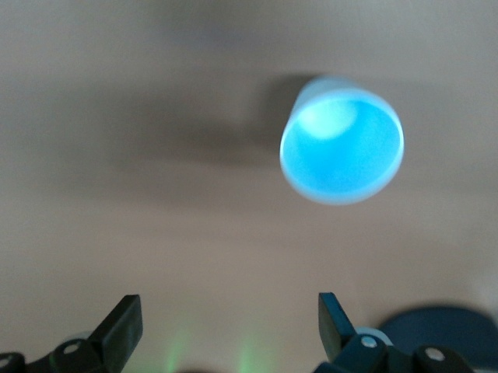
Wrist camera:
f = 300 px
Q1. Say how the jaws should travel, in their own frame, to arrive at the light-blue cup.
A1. It's 3.6 inches right, 3.4 inches up and 4.2 inches forward.

